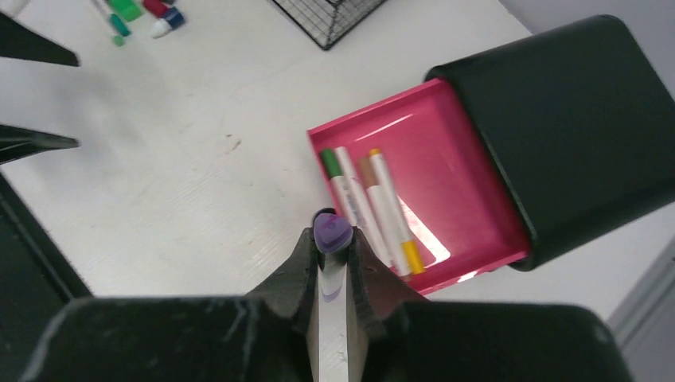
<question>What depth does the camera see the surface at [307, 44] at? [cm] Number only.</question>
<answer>48.4</answer>
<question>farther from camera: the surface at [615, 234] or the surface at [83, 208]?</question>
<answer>surface at [615, 234]</answer>
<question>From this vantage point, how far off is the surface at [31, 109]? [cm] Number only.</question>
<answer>42.4</answer>
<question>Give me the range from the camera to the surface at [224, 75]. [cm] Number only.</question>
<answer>46.1</answer>
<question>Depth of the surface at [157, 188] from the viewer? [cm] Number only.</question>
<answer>41.9</answer>
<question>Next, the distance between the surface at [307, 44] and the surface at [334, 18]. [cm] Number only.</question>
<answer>5.3</answer>
